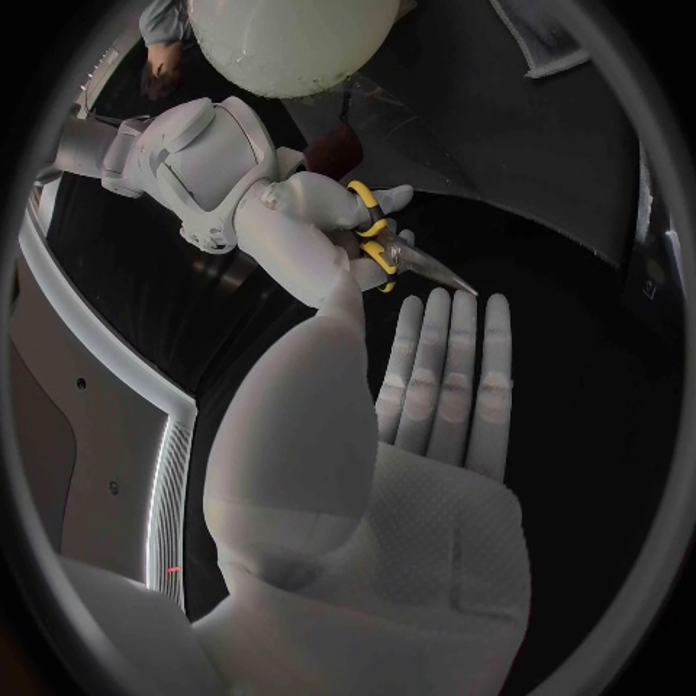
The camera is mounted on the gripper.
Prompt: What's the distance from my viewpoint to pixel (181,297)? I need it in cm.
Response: 95.4 centimetres.

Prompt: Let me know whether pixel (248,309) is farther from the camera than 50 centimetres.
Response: Yes.

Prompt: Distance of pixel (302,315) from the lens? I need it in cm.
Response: 84.9 centimetres.

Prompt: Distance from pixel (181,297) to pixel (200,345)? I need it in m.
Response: 0.297 metres.

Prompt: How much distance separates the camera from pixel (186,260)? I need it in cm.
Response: 88.3 centimetres.

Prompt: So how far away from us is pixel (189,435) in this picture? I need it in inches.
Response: 41.9 inches.

